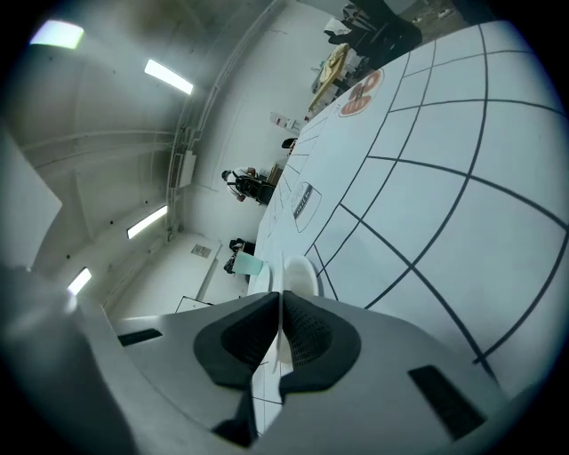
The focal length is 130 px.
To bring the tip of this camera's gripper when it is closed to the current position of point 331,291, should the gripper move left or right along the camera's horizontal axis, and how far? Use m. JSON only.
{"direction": "right", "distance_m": 0.058}

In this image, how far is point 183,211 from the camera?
4.09 metres

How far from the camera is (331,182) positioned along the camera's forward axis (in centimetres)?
21.0

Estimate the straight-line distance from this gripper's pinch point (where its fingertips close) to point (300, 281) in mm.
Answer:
87

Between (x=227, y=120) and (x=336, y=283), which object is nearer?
(x=336, y=283)

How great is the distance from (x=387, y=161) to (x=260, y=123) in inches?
154.13

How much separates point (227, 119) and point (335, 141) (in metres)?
4.05

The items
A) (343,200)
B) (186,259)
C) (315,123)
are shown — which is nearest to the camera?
(343,200)

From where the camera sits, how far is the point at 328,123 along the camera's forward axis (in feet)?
1.05

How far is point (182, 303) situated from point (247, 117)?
477.9 cm

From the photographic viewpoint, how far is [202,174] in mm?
3570

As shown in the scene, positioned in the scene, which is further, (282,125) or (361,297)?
(282,125)

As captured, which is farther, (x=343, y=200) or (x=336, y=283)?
(x=343, y=200)

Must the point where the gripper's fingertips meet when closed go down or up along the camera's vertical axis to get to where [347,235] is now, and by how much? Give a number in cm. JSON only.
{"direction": "up", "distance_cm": 4.1}

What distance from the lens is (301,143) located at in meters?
0.60

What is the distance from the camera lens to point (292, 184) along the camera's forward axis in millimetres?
473

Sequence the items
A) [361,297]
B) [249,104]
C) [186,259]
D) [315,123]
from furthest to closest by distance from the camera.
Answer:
[186,259] → [249,104] → [315,123] → [361,297]

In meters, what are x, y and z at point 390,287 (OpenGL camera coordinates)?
(0.075, -0.043, -0.074)

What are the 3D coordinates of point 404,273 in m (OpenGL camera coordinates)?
(0.081, -0.032, -0.069)

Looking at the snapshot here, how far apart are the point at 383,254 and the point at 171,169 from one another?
397.7 centimetres

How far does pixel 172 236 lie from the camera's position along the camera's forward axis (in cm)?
375.5

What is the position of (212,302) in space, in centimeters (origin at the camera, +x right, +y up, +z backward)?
(-174.3, -191.7, -283.3)

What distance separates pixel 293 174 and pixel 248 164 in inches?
136.08

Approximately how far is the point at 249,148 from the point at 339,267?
391.0cm

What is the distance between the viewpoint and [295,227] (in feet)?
0.96

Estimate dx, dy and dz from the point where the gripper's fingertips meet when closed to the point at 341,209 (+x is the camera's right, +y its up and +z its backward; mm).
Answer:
(82, 73, -55)

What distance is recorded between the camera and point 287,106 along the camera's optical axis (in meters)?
2.76
